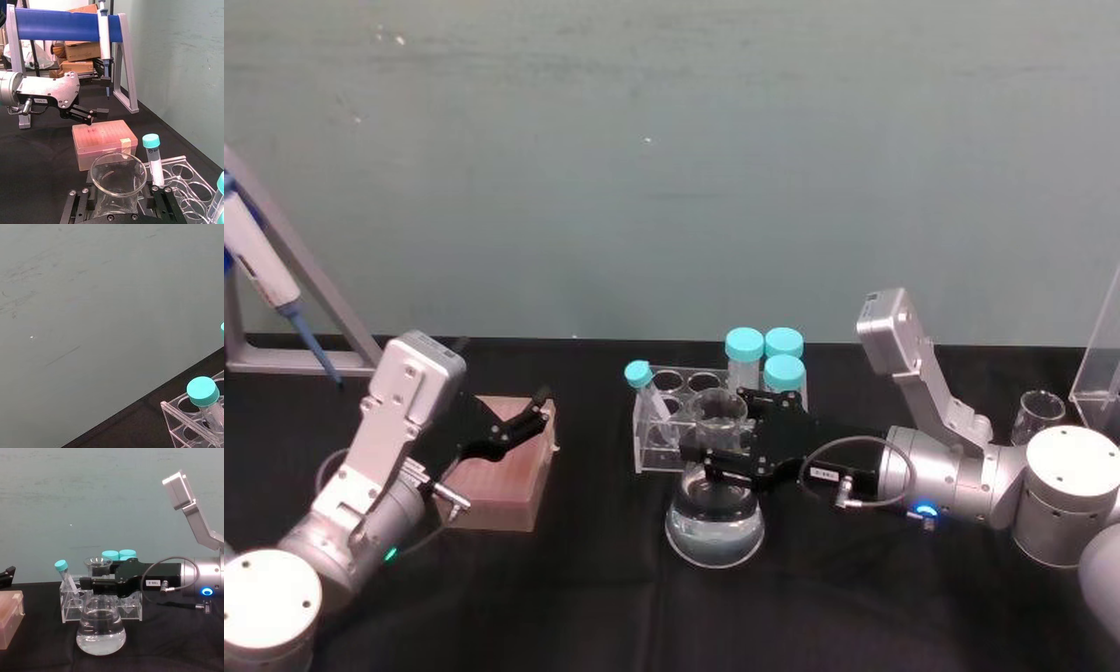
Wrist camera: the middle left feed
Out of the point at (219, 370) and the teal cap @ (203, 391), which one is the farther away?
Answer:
the point at (219, 370)
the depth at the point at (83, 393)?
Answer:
81.3 centimeters
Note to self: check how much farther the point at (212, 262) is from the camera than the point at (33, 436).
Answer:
18.3 centimeters
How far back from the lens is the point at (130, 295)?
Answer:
83.2 centimeters
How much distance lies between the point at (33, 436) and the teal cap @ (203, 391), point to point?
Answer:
57.1 centimeters
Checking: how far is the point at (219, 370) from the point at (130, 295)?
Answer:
35.4 centimeters
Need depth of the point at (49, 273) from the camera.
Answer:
71.2 centimeters
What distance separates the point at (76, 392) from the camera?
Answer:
80.1 centimeters
